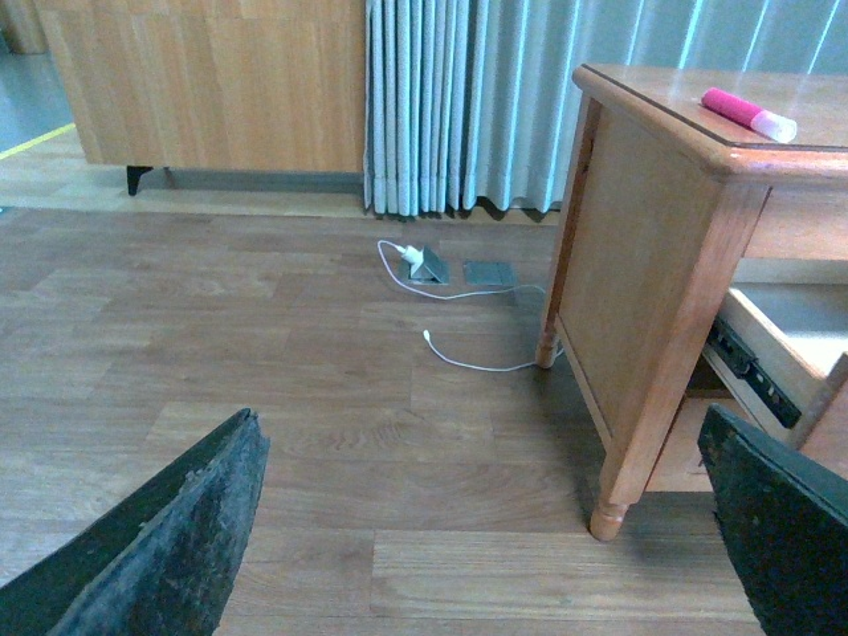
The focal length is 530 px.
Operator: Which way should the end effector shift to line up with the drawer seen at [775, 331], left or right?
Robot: right
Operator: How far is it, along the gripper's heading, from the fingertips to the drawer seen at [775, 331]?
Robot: about 0.280 m
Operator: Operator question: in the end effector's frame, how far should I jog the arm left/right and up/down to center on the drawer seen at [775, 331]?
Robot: 0.272 m to the right / 0.147 m down
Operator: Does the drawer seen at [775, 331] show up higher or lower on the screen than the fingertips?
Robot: higher
